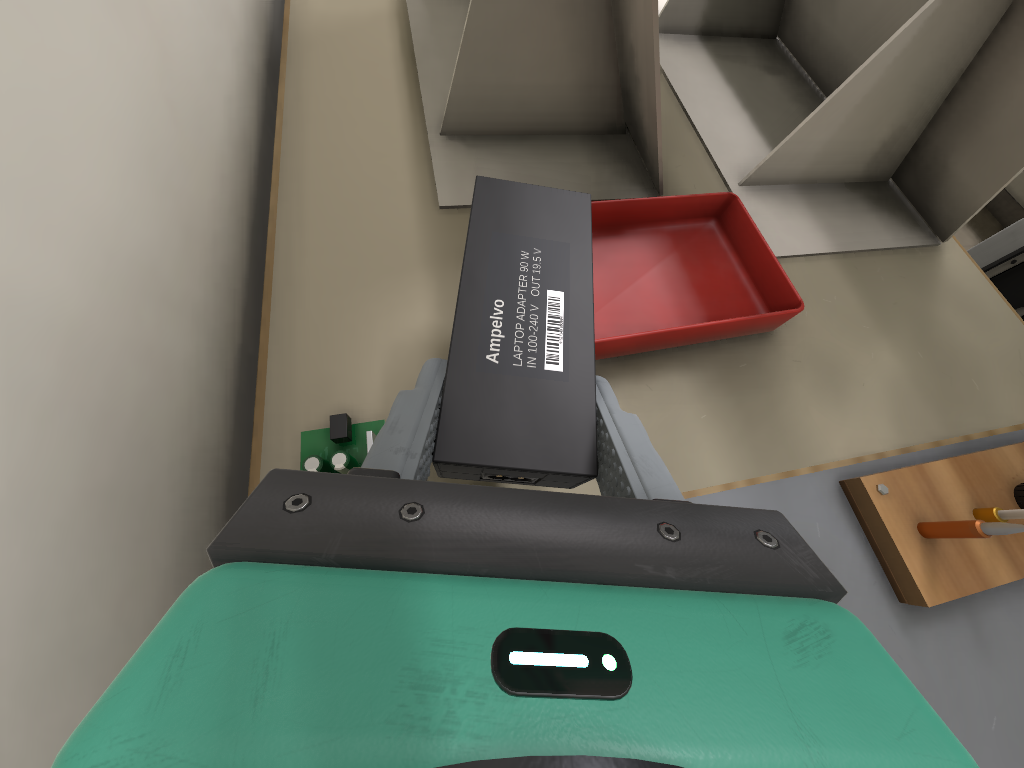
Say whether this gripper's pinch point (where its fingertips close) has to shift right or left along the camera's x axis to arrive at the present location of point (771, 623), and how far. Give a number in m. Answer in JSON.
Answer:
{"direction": "right", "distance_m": 0.040}

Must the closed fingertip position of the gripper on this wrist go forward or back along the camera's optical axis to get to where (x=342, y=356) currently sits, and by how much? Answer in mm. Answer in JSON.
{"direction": "forward", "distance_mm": 66}

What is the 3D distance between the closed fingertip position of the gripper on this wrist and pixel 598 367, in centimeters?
10.4

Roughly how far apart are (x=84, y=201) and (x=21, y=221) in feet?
0.095

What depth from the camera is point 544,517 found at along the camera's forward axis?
72 mm

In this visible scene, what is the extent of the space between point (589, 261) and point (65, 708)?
23.3 centimetres

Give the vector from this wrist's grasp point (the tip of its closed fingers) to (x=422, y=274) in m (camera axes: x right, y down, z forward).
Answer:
(-0.065, -0.079, 0.098)

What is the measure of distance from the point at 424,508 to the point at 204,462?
0.582 feet

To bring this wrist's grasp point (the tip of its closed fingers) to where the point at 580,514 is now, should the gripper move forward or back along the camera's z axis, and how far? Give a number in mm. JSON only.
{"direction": "back", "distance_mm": 91}

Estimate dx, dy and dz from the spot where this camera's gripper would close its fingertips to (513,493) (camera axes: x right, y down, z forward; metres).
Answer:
(-0.001, 0.022, -0.088)

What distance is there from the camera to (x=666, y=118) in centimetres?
37.4

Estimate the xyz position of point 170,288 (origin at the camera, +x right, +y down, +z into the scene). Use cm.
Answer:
(-16.2, -4.5, 17.5)

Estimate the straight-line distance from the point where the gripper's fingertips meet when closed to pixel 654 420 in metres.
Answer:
0.120

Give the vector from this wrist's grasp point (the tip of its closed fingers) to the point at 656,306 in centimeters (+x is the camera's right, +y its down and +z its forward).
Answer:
(10.5, -5.8, 10.7)

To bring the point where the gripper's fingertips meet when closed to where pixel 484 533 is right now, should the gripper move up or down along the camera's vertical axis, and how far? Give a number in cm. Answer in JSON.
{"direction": "down", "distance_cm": 2.6}

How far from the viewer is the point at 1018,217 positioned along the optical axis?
1687 millimetres

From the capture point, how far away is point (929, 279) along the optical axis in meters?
0.326

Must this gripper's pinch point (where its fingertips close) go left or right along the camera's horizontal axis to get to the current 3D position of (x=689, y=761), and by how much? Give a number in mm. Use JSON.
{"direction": "right", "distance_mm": 19}

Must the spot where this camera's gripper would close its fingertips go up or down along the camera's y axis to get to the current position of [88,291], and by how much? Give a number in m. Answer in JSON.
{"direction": "up", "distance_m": 0.035}

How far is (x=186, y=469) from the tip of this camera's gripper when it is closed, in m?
0.157
